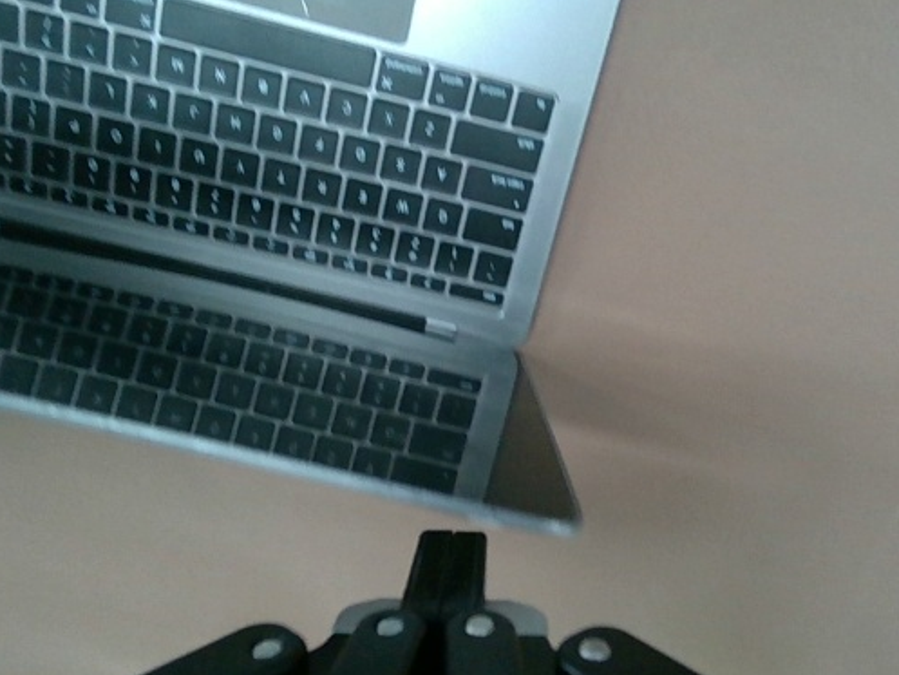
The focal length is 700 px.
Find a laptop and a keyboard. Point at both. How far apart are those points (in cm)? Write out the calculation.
Laptop: at (250, 136), depth ≈ 31.2 cm
Keyboard: at (85, 91), depth ≈ 30.7 cm
Offset across the image ≈ 7.4 cm
Depth offset = 31.2 − 30.7 = 0.5 cm
Straight-line distance = √(offset across the image² + depth offset²) = √(7.4² + 0.5²) = 7.4 cm
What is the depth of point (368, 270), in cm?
33.3
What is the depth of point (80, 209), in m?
0.32
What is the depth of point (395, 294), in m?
0.34
